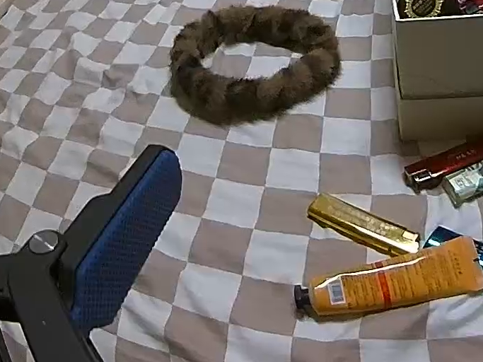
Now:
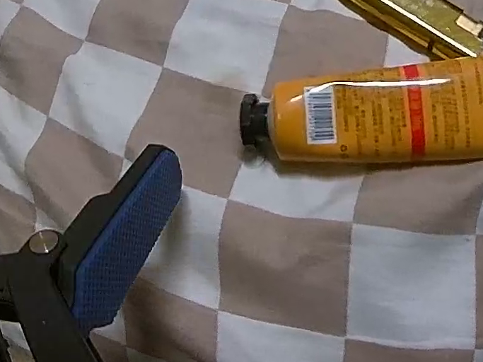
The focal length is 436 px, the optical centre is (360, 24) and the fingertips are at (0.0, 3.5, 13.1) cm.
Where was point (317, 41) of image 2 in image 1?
[328, 255]
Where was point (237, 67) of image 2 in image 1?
[287, 272]
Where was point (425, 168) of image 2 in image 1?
[393, 310]
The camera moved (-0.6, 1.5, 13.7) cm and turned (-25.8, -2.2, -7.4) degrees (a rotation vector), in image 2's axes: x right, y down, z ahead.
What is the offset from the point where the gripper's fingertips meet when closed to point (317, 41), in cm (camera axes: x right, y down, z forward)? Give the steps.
Match in image 1: (328, 255)
Lens distortion: too large to triangulate
Depth by eye ≈ 15.3 cm
Right of the camera = (x − centre x) × depth / focal length = (317 − 360) × 15.3 / 436 = -1.5 cm
Down from the camera = (y − centre y) × depth / focal length = (41 − 24) × 15.3 / 436 = 0.6 cm
From the fingertips = (right, down, depth) − fingertips = (-1.5, 0.6, 15.3) − (0.0, 3.5, 13.1) = (-1.5, -2.9, 2.2) cm
Would closing now pinch that exact spot? no
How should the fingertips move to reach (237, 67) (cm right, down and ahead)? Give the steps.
Match in image 1: (287, 272)
Lens distortion: too large to triangulate
Depth by eye ≈ 14.6 cm
Right of the camera = (x − centre x) × depth / focal length = (237 − 360) × 14.6 / 436 = -4.1 cm
Down from the camera = (y − centre y) × depth / focal length = (67 − 24) × 14.6 / 436 = 1.4 cm
From the fingertips = (right, down, depth) − fingertips = (-4.1, 1.4, 14.6) − (0.0, 3.5, 13.1) = (-4.1, -2.1, 1.5) cm
Would closing now pinch that exact spot? no
